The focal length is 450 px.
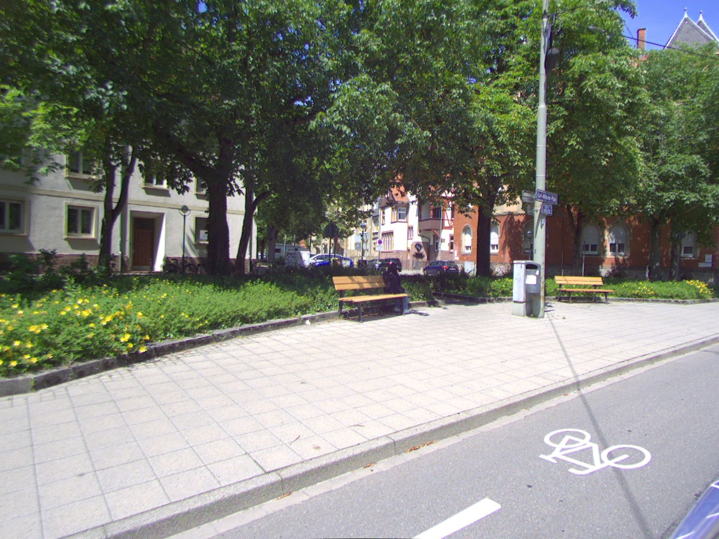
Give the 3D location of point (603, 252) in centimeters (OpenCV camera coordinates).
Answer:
(1939, -128, 3510)

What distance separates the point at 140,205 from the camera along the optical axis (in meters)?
25.5

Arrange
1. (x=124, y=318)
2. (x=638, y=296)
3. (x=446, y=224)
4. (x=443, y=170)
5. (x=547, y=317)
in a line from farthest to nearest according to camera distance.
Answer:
(x=446, y=224) > (x=638, y=296) > (x=443, y=170) > (x=547, y=317) > (x=124, y=318)

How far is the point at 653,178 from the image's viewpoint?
18.5m

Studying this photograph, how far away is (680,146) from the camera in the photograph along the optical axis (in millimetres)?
20139

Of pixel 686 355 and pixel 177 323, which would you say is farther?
pixel 686 355

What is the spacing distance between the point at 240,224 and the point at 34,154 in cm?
1129

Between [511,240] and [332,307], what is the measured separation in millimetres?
29568

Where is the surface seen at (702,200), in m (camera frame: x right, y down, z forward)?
(14.30, -2.76, 18.30)

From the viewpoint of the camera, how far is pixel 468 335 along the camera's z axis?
7748 millimetres

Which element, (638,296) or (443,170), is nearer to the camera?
(443,170)

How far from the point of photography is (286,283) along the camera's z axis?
10.5 m

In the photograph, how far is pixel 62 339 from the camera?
4.67 metres

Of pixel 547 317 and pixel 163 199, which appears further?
pixel 163 199

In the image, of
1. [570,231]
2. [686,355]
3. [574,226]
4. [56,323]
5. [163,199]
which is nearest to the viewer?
[56,323]

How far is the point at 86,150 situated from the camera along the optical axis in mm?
13495

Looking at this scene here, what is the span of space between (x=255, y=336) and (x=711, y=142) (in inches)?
956

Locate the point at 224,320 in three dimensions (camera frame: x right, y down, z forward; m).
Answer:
(-2.08, 0.75, 6.92)

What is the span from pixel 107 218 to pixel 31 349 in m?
18.8

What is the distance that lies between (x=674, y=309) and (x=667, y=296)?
3200mm

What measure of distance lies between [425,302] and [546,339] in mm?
4105

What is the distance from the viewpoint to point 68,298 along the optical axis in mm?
6110

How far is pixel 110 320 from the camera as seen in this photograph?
5.30 meters
